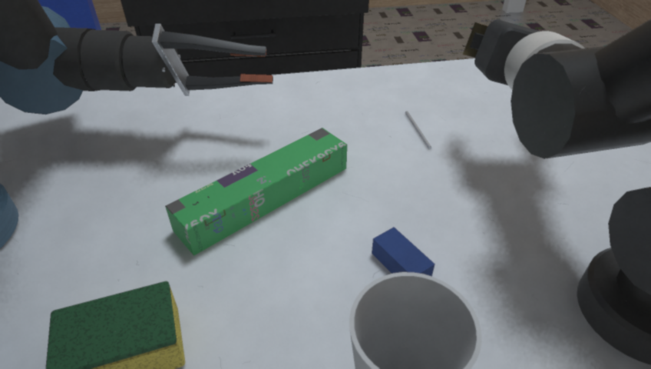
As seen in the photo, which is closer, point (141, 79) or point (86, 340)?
point (86, 340)

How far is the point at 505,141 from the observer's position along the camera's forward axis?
62.7 centimetres

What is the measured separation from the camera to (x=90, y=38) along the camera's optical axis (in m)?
0.537

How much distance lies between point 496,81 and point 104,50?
0.425m

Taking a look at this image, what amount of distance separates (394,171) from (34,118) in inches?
19.72

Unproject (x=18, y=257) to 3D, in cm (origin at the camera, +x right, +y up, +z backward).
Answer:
(-30.8, -7.3, -48.3)

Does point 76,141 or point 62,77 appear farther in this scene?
point 76,141

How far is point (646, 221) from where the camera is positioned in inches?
14.00

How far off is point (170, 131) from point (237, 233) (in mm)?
216

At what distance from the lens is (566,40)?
433 millimetres

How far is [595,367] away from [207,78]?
1.658 feet

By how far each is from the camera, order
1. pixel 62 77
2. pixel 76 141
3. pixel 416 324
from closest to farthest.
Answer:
1. pixel 416 324
2. pixel 62 77
3. pixel 76 141

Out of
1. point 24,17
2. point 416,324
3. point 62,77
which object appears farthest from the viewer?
point 62,77

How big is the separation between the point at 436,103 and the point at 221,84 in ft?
1.005

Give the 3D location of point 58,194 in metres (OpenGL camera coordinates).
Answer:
(-0.306, -0.012, -0.552)

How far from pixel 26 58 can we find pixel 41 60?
0.060ft

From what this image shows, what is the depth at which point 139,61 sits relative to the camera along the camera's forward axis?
1.756 ft

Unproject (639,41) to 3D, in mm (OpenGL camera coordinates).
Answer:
(208, 95, -319)

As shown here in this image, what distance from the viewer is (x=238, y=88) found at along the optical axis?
72.8 cm

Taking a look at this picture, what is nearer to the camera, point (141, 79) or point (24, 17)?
point (24, 17)

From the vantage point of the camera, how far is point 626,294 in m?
0.404

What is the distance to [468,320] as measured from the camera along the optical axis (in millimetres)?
308

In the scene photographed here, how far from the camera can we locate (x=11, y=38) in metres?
0.471
